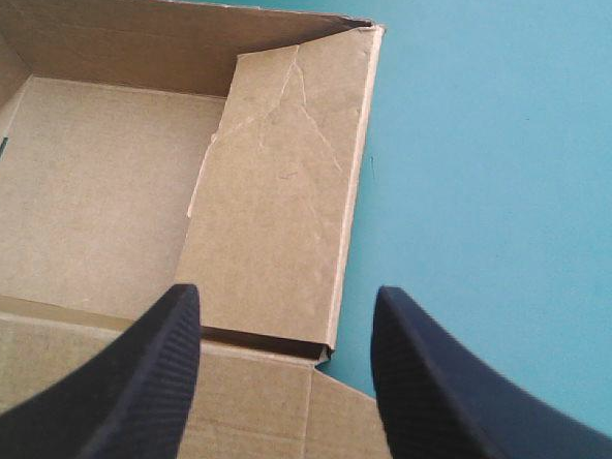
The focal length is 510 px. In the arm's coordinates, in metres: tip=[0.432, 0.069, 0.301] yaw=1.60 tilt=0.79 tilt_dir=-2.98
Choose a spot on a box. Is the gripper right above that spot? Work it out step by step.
Box: pixel (147, 144)
Where the gripper would land: (311, 363)
Error right in the image ≈ -0.124 m
Error up in the image ≈ 0.159 m
Image right, in the arm's axes = (cos(yaw), sin(yaw)) = (cos(1.60), sin(1.60)) = (-0.029, 1.000)
Image up, in the arm's axes = (-sin(yaw), cos(yaw)) = (-1.000, -0.029)
Move = error right × image right + error up × image up = -0.124 × (-0.029, 1.000) + 0.159 × (-1.000, -0.029) = (-0.155, -0.129) m
New position = tip + move = (0.432, 0.069) + (-0.155, -0.129) = (0.277, -0.060) m
Length of the move = √((-0.155)² + (-0.129)²) = 0.202 m
Lined up (within 0.02 m)? 0.202 ≥ 0.02, so no
